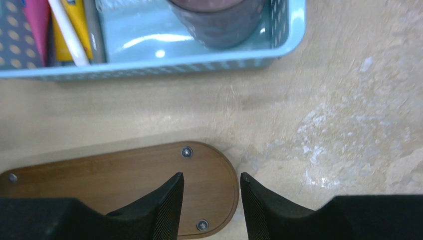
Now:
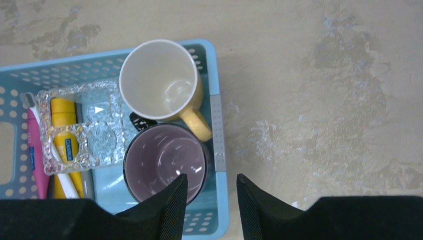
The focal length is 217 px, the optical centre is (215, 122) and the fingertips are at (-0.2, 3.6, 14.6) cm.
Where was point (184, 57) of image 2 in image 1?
out of view
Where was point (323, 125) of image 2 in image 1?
out of view
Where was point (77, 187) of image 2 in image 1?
[83, 43]
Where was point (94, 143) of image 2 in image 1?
out of view
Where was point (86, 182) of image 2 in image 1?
[93, 36]
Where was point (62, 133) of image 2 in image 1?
out of view
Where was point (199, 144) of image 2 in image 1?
out of view
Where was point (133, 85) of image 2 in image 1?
out of view
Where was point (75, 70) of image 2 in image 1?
out of view
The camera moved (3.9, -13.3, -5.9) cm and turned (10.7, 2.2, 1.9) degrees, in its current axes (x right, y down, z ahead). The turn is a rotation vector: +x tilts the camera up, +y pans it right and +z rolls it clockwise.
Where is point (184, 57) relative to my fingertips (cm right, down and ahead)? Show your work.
Match in image 1: out of view, so can't triangulate
Depth ≈ 22.5 cm
Right of the camera = (x − centre x) × depth ÷ focal length = (184 − 215) × 22.5 ÷ 217 = -3.2 cm
Down from the camera = (y − centre y) × depth ÷ focal length = (57 − 122) × 22.5 ÷ 217 = -6.7 cm
From the fingertips = (right, down, depth) − fingertips = (-3.2, -6.7, 22.5) − (-0.2, 3.6, 14.6) = (-3.0, -10.3, 7.9) cm
Between the fingers? no
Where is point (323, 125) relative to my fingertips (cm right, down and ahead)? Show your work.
Match in image 1: out of view, so can't triangulate
Depth ≈ 28.8 cm
Right of the camera ≈ 14.5 cm
Down from the camera ≈ 0.3 cm
From the fingertips = (right, down, depth) − fingertips = (14.5, 0.3, 28.8) − (-0.2, 3.6, 14.6) = (14.7, -3.3, 14.2) cm
Between the fingers? no
